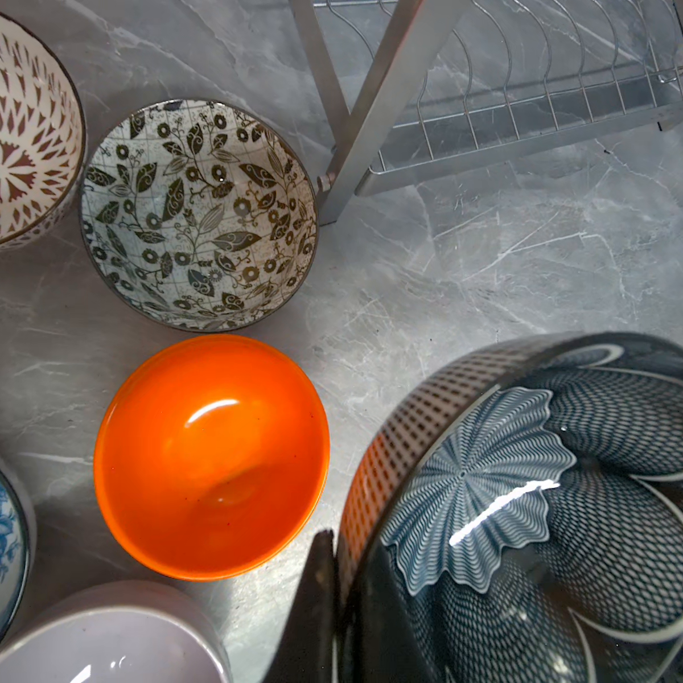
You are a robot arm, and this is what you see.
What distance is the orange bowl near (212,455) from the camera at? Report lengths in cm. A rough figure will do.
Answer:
23
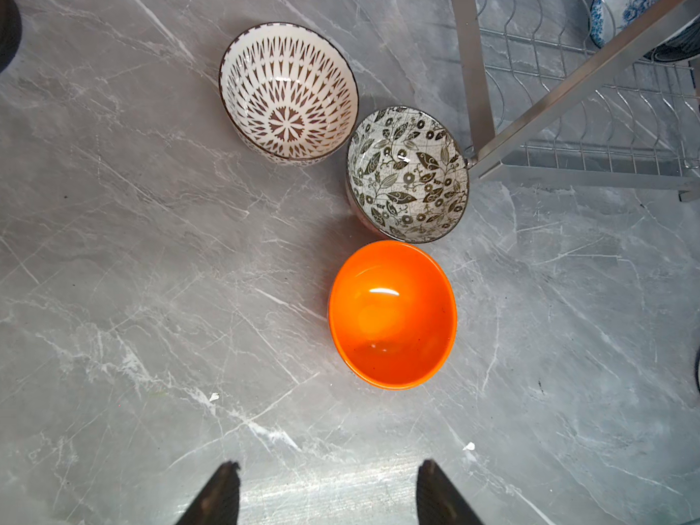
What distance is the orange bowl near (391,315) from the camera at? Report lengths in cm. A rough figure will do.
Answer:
31
